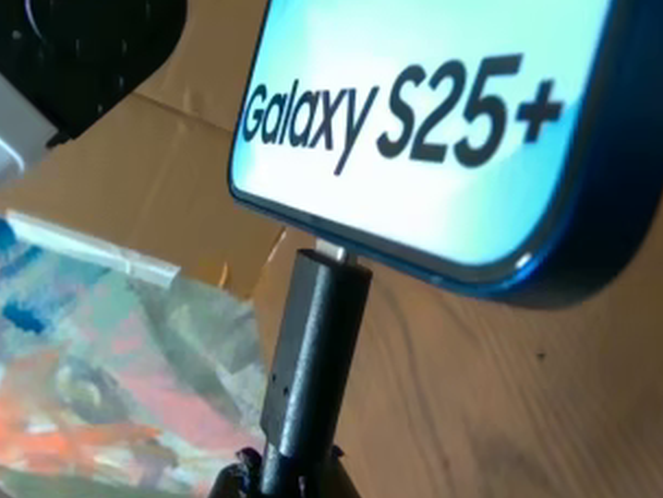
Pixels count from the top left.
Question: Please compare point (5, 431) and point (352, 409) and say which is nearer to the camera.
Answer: Point (352, 409)

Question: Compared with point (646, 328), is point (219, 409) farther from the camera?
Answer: Yes

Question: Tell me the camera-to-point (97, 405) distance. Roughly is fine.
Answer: 1.05 metres

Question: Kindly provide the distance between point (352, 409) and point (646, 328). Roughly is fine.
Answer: 0.30 metres

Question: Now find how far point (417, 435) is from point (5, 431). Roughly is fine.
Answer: 0.77 metres

